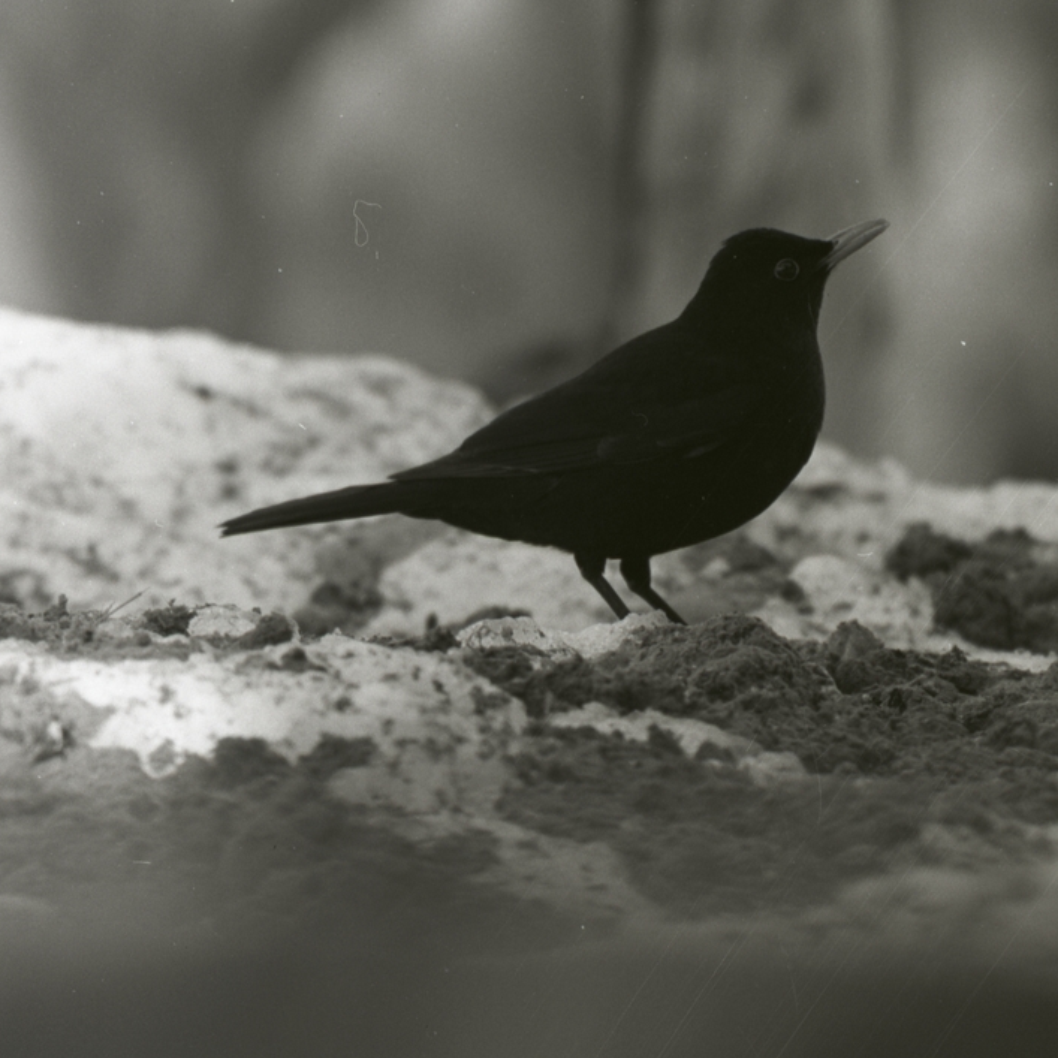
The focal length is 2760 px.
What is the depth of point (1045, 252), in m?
1.080
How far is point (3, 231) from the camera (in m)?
1.094
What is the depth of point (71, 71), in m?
1.080
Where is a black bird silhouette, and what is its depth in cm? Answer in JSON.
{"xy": [642, 431], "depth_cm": 94.1}
